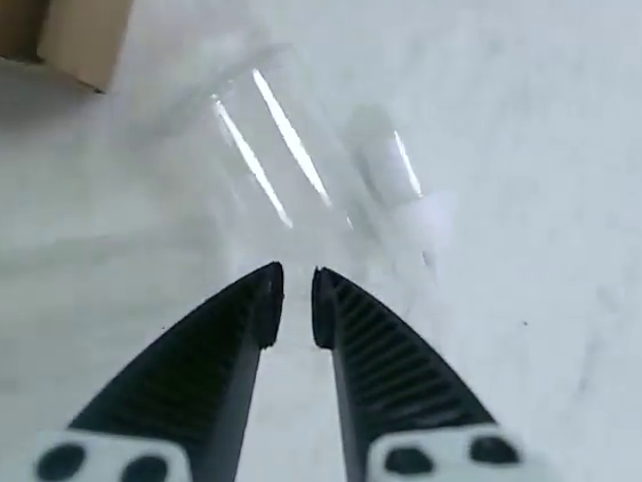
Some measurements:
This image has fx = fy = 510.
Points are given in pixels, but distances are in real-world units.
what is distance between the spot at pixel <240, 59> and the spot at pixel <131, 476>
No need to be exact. Approx. 6in
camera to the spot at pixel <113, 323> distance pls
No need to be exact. Approx. 7in
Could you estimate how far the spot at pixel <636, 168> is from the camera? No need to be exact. Approx. 8in
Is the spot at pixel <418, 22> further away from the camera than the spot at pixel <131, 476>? Yes
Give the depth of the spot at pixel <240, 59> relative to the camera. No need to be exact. Approx. 7in
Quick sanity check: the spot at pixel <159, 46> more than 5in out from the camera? Yes
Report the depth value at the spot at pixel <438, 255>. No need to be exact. Approx. 8in
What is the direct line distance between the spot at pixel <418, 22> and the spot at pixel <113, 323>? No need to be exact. Approx. 6in
